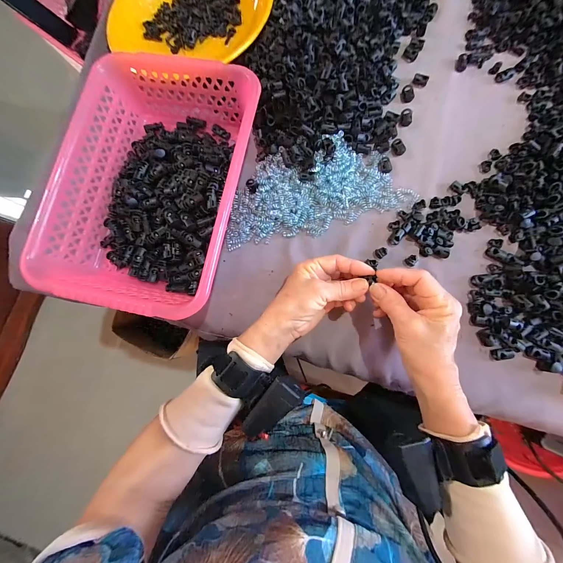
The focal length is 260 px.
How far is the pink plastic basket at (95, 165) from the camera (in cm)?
33.1
